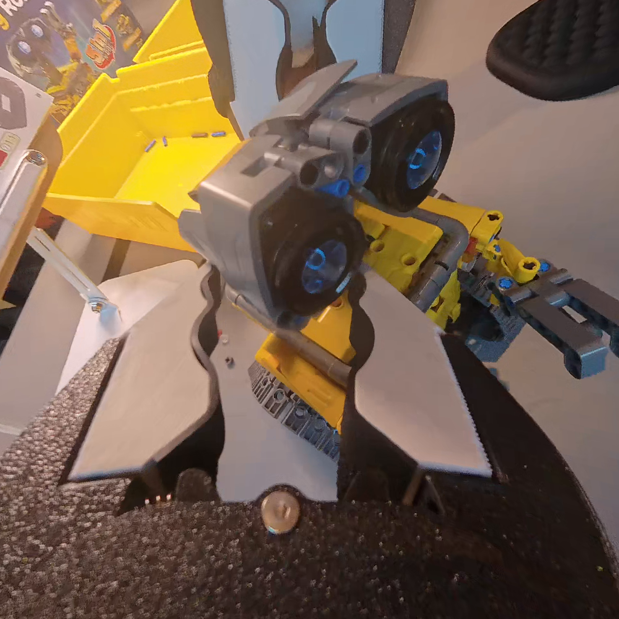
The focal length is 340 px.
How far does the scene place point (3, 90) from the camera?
24.0 cm

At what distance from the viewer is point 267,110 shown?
0.463ft

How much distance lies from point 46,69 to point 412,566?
0.657 metres

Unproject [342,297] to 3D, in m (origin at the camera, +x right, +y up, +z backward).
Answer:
(0.014, 0.006, -0.148)

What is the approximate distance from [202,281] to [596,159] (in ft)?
1.000

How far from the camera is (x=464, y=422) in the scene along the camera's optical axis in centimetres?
7.3

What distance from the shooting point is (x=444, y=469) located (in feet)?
0.213

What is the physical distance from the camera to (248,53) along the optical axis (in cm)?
13.6

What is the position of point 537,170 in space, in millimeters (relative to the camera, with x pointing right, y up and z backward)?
(177, 110, -271)

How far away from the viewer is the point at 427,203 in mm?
167

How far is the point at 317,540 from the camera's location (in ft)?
0.165

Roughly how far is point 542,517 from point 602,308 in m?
0.095

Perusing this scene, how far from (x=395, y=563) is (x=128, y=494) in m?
0.044

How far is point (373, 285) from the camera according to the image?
11.7cm

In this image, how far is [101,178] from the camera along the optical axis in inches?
18.30

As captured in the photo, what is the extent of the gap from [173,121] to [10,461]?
526mm

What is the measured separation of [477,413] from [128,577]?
68 millimetres

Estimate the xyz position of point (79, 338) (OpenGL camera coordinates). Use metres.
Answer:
(-0.266, -0.032, -0.375)
